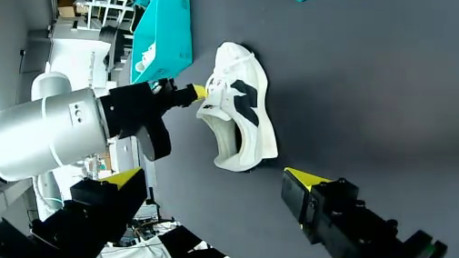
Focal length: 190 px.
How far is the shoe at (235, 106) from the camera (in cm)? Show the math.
Actual size ≈ 13.9 cm
Opposite edges: (197, 112), (265, 102)
Size in pixels = √((265 − 197)² + (112 − 102)²) = 69 px
Distance = focal length × actual size ÷ size in pixels = 190 × 13.9 ÷ 69 = 38.3 cm
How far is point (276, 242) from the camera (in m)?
0.338
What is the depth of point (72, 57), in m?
3.776
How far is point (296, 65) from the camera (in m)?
0.336
